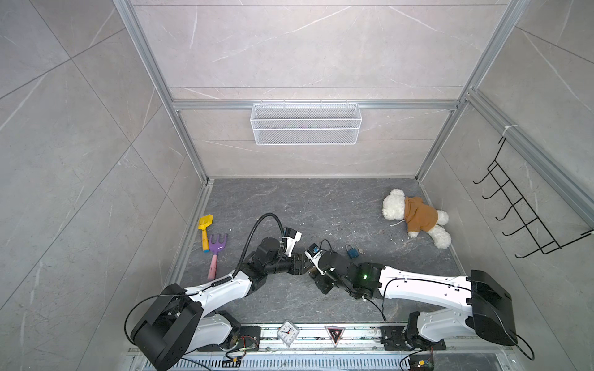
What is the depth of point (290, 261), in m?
0.736
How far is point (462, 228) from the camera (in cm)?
98.5
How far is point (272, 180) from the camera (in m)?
1.224
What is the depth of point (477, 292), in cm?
49.0
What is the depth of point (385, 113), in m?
0.993
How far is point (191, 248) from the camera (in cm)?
96.8
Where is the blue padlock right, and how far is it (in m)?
(353, 253), 0.945 m
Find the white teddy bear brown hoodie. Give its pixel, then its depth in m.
(418, 216), 0.978 m
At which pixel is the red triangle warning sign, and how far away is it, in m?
(335, 333), 0.753 m
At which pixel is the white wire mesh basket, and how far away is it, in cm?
(343, 129), 101.3 cm
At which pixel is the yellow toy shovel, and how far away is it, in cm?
(205, 221), 103.3 cm
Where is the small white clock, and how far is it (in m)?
(288, 333), 0.748 m
